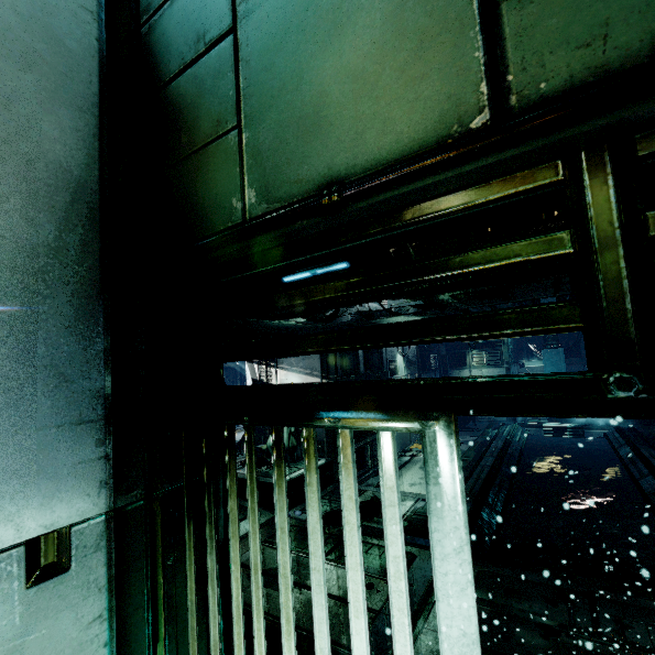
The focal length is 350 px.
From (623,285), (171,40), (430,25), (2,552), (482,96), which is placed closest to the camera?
(623,285)

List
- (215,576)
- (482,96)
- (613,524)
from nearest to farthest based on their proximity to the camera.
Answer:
(482,96), (215,576), (613,524)

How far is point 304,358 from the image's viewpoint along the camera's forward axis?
33.5ft

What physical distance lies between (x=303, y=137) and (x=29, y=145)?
1.11m

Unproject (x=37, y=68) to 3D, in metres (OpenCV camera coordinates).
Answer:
(-1.20, -1.07, 1.46)

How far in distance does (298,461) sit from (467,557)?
8961 millimetres

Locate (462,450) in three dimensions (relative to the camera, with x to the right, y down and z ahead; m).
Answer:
(4.75, 4.36, 12.38)

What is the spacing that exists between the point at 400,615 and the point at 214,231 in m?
1.55

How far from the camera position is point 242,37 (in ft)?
4.83

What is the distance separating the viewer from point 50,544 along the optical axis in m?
1.28

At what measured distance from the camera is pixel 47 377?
1.35 m

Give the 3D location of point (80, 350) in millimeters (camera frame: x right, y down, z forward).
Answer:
(-1041, 101, 1456)

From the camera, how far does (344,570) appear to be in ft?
17.5

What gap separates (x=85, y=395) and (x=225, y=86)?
1.44 metres

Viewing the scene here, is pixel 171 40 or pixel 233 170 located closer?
pixel 233 170

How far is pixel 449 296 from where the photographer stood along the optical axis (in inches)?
252

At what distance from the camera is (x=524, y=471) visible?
1135 cm

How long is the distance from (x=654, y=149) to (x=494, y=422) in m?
18.6

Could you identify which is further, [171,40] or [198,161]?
[171,40]

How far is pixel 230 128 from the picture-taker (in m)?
1.48

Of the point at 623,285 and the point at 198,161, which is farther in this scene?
the point at 198,161

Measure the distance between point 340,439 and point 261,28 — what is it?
1616 mm

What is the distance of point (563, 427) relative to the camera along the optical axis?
50.3 ft
